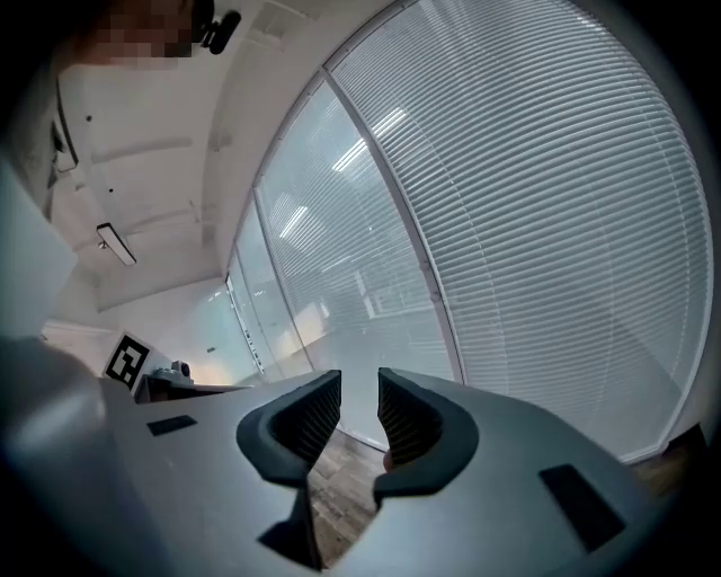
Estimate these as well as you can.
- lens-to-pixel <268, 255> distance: 130.0 centimetres.
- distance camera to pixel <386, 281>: 68.0 centimetres.
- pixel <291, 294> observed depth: 122.9 centimetres.
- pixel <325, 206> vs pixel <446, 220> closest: Pixel <446, 220>.
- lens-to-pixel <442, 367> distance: 59.9 centimetres.
